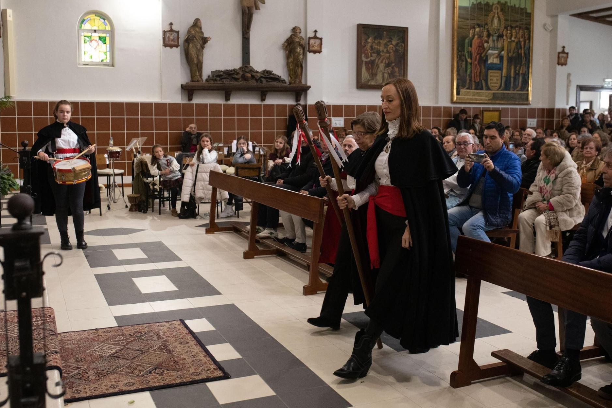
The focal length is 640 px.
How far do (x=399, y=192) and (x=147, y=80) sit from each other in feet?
35.7

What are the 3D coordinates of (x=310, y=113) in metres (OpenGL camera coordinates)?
(0.12, 2.16, -15.11)

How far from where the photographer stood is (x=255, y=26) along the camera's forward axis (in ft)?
46.4

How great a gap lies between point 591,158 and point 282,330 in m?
4.68

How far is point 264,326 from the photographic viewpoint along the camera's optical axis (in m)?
4.63

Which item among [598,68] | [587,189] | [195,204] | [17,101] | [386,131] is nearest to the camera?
[386,131]

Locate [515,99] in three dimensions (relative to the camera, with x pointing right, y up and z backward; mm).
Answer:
(5757, 2879, -17416)

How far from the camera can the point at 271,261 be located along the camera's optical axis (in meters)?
6.79

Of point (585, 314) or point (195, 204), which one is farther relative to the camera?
point (195, 204)

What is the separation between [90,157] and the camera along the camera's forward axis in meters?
7.56

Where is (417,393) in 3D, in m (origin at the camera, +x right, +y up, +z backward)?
(0.61, -1.04, -3.50)

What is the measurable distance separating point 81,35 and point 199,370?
1099 cm

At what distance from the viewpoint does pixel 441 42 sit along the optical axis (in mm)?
16038

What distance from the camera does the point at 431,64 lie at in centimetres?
1620

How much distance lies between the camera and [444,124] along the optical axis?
16482 millimetres

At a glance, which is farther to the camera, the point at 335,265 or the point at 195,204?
the point at 195,204

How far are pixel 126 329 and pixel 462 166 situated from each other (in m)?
3.37

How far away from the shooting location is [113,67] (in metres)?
13.3

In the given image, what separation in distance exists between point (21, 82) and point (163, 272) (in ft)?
26.8

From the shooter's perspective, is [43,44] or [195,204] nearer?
[195,204]

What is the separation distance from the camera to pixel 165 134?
1385cm

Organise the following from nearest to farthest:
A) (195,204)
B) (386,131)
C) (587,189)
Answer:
(386,131), (587,189), (195,204)

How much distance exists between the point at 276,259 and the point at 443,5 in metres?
11.3
